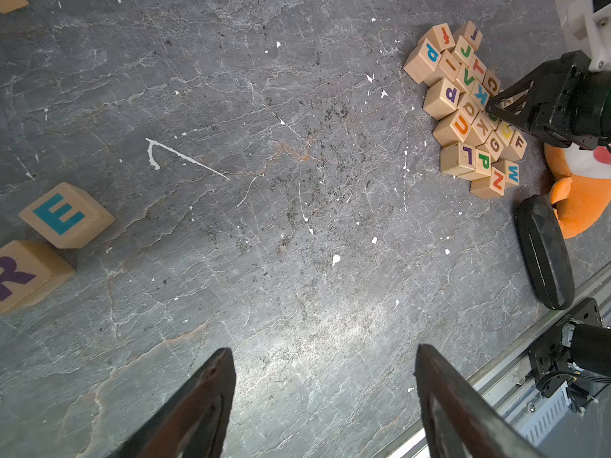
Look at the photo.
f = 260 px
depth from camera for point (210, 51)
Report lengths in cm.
~23.8 centimetres.
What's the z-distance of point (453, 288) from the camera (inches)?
~12.6 inches.
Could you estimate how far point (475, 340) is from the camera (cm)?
~32.6 centimetres.
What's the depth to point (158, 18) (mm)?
~226 millimetres.
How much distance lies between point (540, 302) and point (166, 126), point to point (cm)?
~54.5 centimetres.
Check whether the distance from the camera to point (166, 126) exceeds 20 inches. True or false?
False.
